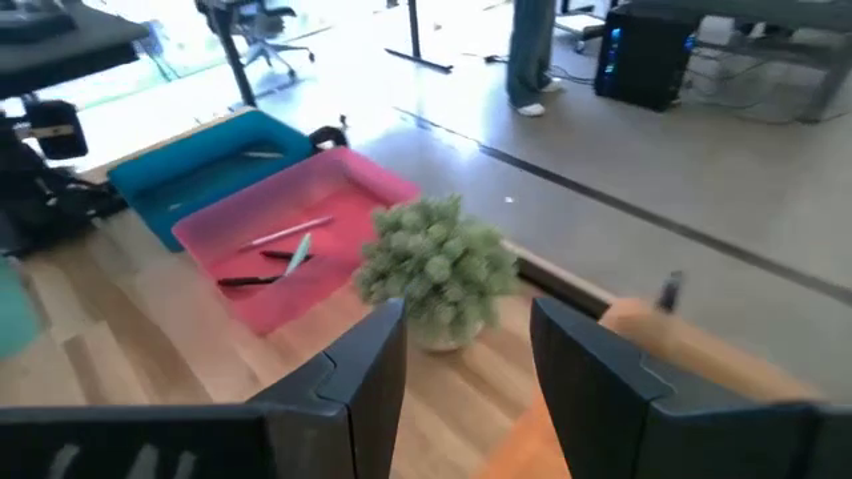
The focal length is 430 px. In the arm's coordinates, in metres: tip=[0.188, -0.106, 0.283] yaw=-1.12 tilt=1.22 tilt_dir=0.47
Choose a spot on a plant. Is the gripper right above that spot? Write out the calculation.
Plant: pixel (439, 266)
Where the gripper would land: below the image
Gap right in the image ≈ -0.018 m
Gap up in the image ≈ 0.180 m
Image right, in the arm's axes = (cos(yaw), sin(yaw)) = (cos(-1.12), sin(-1.12)) = (0.436, -0.900)
Image up, in the arm's axes = (-sin(yaw), cos(yaw)) = (0.900, 0.436)
Move = gap right × image right + gap up × image up = -0.018 × (0.436, -0.900) + 0.180 × (0.900, 0.436) = (0.154, 0.095) m
New position = tip + move = (0.188, -0.106) + (0.154, 0.095) = (0.342, -0.011) m
Length of the move = √(0.154² + 0.095²) = 0.181 m
Lined up (within 0.02 m)? 0.181 ≥ 0.02, so no
